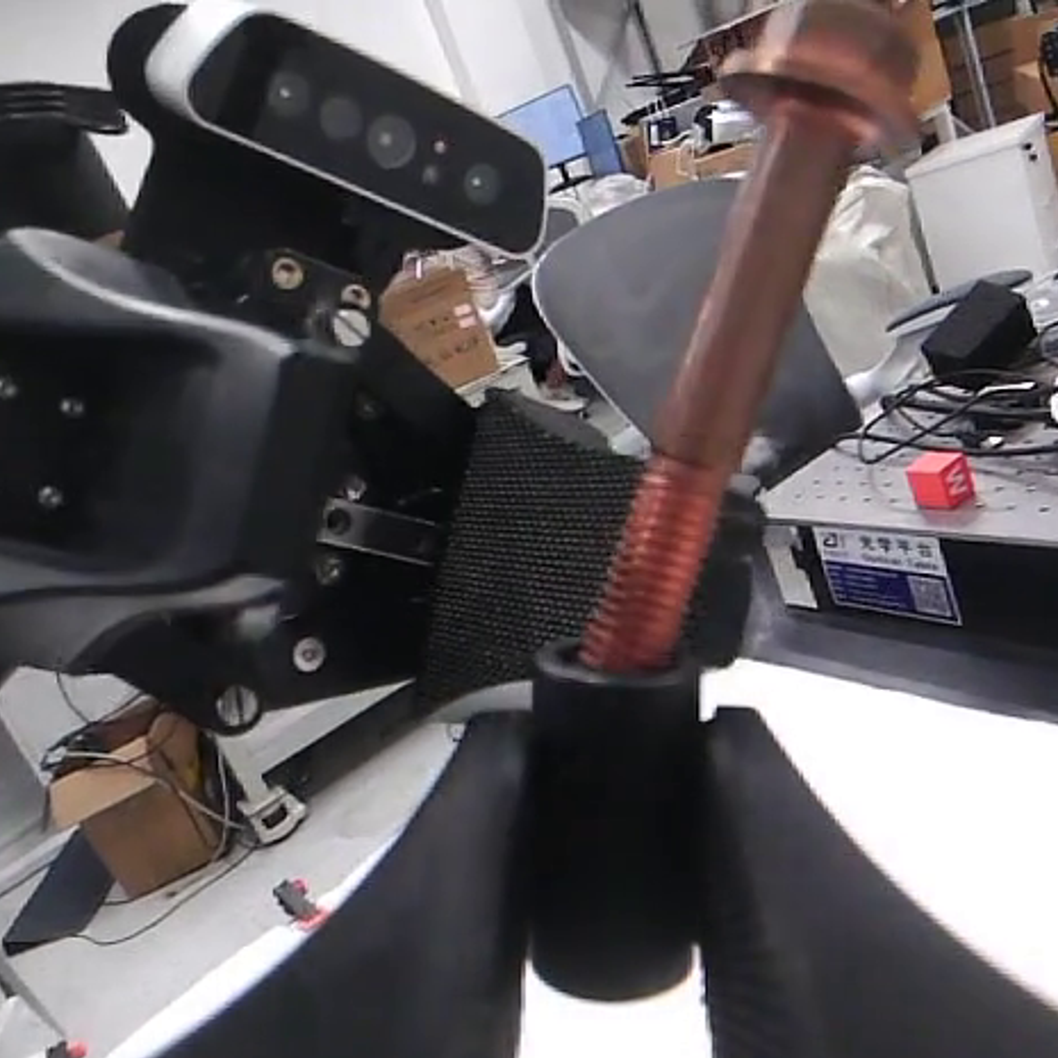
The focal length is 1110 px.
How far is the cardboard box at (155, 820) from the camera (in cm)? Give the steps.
True size ≈ 36.8 cm
Endpoints: (110, 751), (188, 871)
Size in pixels = √((188 - 110)² + (871 - 751)²) = 143 px
Depth = focal length · true size / size in pixels = 1110 · 36.8 / 143 = 285.7 cm
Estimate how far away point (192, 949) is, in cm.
245.8
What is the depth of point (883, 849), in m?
0.583
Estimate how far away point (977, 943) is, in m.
0.501
